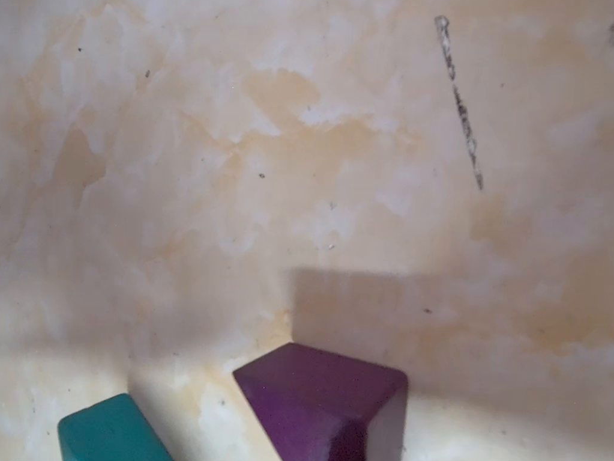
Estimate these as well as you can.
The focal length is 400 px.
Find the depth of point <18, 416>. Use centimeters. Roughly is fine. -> 24
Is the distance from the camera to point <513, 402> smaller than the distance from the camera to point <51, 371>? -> Yes
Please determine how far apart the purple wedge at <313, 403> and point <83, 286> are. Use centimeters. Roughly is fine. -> 15
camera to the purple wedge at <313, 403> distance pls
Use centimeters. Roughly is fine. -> 9
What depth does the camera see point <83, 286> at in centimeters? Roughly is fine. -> 20
